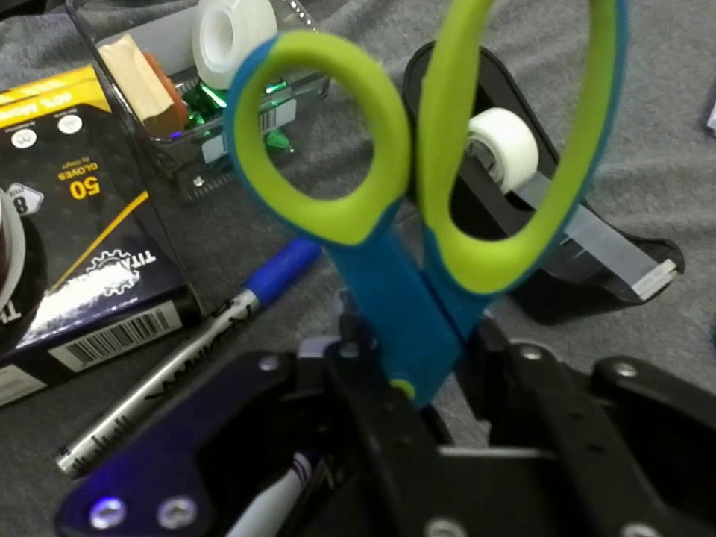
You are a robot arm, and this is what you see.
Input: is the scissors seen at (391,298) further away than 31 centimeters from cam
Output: no
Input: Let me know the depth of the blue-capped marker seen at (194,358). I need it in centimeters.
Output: 25.8 centimeters
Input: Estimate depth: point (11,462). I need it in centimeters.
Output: 23.5 centimeters
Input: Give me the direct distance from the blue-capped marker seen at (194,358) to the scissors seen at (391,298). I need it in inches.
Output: 6.1 inches
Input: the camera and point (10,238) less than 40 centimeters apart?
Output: yes
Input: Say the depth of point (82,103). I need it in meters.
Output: 0.251 meters
